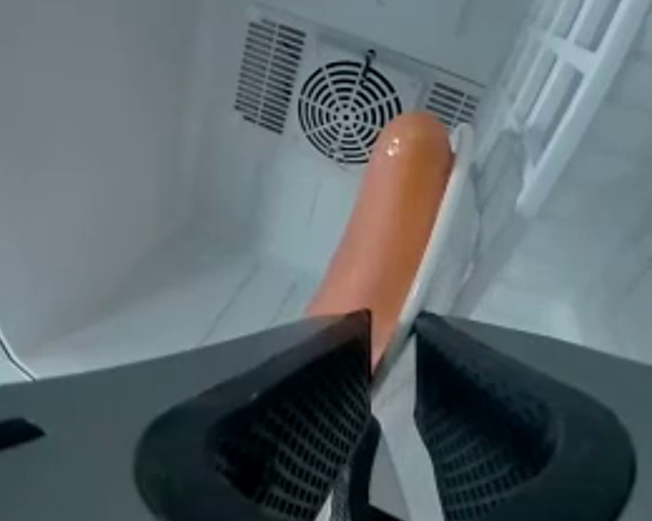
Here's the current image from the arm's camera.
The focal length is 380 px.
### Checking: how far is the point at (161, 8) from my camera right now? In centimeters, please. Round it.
21 cm

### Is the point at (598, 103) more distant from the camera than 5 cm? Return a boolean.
True

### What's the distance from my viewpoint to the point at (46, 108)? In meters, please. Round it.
0.18 m

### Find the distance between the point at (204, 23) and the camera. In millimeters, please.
256 mm

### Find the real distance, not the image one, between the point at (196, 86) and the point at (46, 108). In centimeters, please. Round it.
13 cm

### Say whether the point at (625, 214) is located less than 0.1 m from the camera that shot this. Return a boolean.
False

